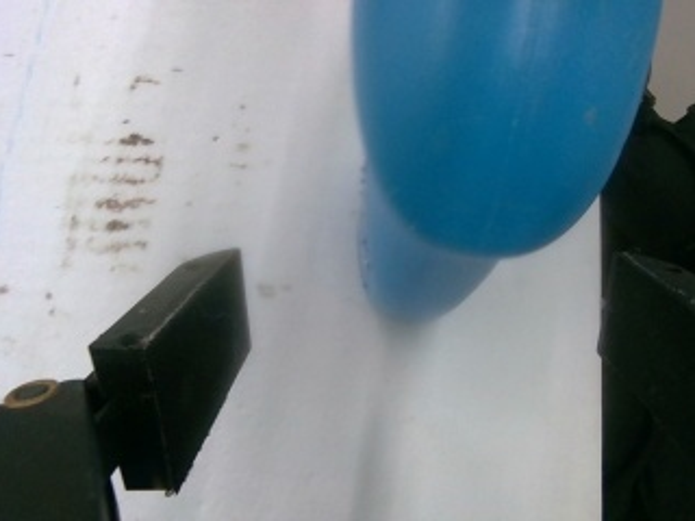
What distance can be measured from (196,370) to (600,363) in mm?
202

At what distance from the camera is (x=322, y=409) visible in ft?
0.713

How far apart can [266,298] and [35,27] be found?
0.636 feet

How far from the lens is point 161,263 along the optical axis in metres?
0.233

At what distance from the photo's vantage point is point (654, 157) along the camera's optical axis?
1.145 ft

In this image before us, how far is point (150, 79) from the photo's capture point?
253mm

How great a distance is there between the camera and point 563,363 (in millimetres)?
218

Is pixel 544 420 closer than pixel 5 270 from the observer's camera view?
Yes

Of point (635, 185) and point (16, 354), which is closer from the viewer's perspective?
point (16, 354)

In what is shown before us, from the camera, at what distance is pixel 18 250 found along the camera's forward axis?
0.776 feet

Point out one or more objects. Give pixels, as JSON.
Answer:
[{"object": "bottle", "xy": [504, 120]}]

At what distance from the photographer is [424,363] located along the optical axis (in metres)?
0.220

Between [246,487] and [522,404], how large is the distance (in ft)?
0.429

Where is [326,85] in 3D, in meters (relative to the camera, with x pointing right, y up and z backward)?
(-0.011, 0.092, -0.249)

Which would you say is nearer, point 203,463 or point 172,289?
point 172,289

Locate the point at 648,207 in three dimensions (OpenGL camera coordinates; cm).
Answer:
(23.1, 4.1, -34.6)

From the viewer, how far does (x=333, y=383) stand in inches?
8.64

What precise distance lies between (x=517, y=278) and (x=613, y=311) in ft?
0.446
